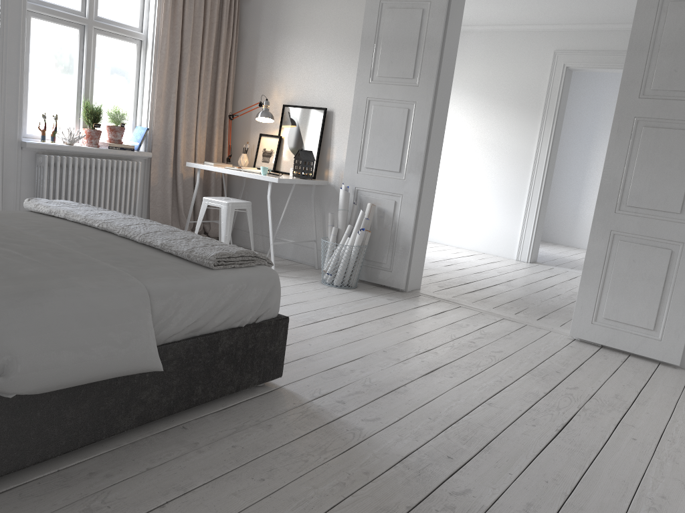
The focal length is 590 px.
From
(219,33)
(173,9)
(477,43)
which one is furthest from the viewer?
(477,43)

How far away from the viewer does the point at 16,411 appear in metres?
1.66

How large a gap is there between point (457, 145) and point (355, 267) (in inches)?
144

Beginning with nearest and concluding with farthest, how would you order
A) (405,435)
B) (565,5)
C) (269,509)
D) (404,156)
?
(269,509) → (405,435) → (404,156) → (565,5)

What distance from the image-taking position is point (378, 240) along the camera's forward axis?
4.80 metres

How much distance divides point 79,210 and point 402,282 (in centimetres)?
261

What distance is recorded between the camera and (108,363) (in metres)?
1.75

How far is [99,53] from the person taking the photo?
4.80 metres

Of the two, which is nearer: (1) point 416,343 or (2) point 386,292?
(1) point 416,343

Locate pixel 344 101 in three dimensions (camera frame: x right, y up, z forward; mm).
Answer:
(20, 1293, 5020)

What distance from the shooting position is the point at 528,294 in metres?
5.34

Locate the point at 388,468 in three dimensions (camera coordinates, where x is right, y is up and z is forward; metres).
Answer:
(0.16, -0.74, 2.05)

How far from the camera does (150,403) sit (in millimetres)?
2053

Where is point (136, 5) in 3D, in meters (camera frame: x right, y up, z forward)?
(-1.73, 2.10, 4.98)

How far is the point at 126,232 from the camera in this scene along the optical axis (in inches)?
101

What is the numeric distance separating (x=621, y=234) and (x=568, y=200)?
20.2 feet

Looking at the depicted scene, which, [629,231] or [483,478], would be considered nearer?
[483,478]

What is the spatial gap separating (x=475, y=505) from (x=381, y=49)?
365 cm

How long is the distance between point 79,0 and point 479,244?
5192 mm

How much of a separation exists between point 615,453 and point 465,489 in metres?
0.81

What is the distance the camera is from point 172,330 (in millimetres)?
2044

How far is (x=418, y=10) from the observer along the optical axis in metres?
4.47

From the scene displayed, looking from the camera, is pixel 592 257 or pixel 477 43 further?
pixel 477 43
